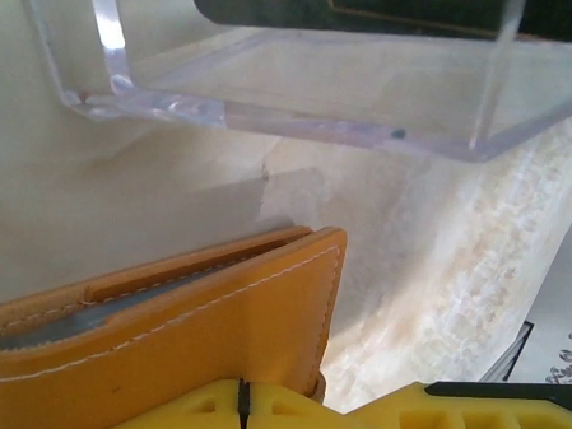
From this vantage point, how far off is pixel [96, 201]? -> I'd say 72mm.
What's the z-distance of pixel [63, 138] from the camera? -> It's roughly 64mm from the lens.
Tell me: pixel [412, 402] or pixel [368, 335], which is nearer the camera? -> Pixel [412, 402] is closer.
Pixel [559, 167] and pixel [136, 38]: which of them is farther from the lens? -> It's pixel [559, 167].
